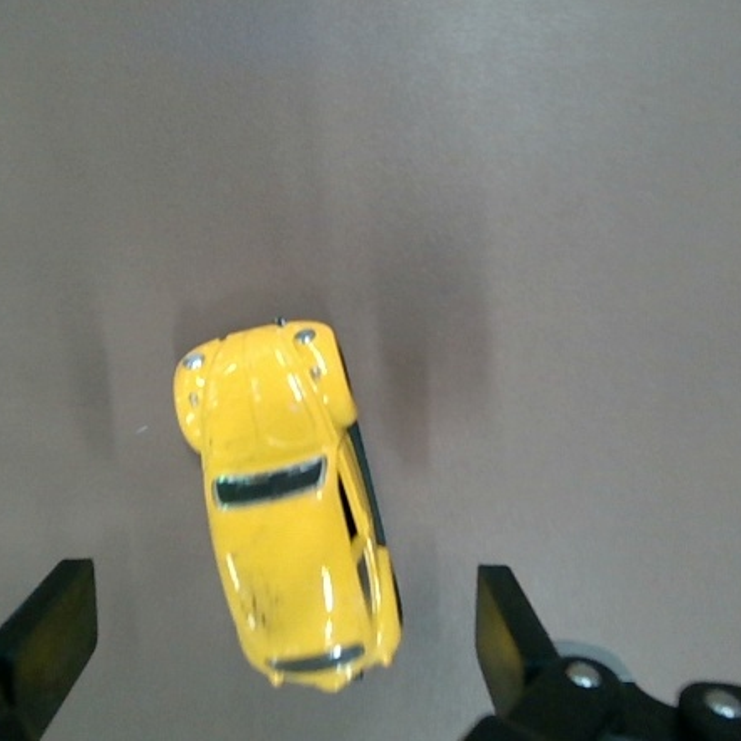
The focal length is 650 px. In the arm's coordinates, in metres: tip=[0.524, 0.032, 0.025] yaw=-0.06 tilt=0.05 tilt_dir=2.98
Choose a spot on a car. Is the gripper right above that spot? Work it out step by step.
Car: at (285, 500)
Spot straight below the gripper: (292, 574)
Offset right in the image ≈ -0.001 m
Offset up in the image ≈ 0.019 m
Image right, in the arm's axes = (cos(yaw), sin(yaw)) = (cos(-0.06), sin(-0.06)) = (0.998, -0.060)
Image up, in the arm's axes = (-sin(yaw), cos(yaw)) = (0.060, 0.998)
Move = offset right × image right + offset up × image up = -0.001 × (0.998, -0.060) + 0.019 × (0.060, 0.998) = (0.000, 0.019) m
New position = tip + move = (0.524, 0.032) + (0.000, 0.019) = (0.524, 0.051) m
Distance to move = √(0.000² + 0.019²) = 0.019 m
Lined up (within 0.02 m)? 0.019 < 0.02, so yes
